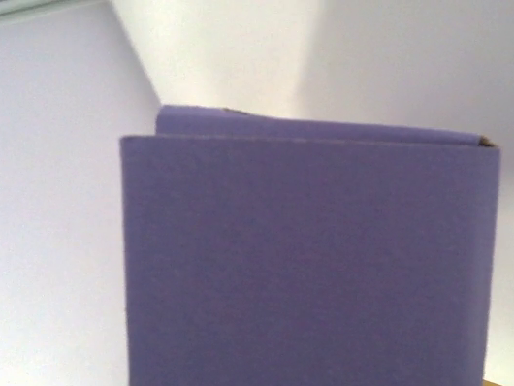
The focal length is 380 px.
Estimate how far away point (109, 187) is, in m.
0.60
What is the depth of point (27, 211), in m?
0.55
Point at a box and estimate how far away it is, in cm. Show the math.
Pixel: (306, 301)
Edges: (125, 285), (490, 285)
Span in pixels = 490 − 125 = 365 px
Physical span ≈ 4.7 cm
Depth = focal length × physical span / span in pixels = 380 × 4.7 / 365 = 4.9 cm
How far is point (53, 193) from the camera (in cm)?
56.5
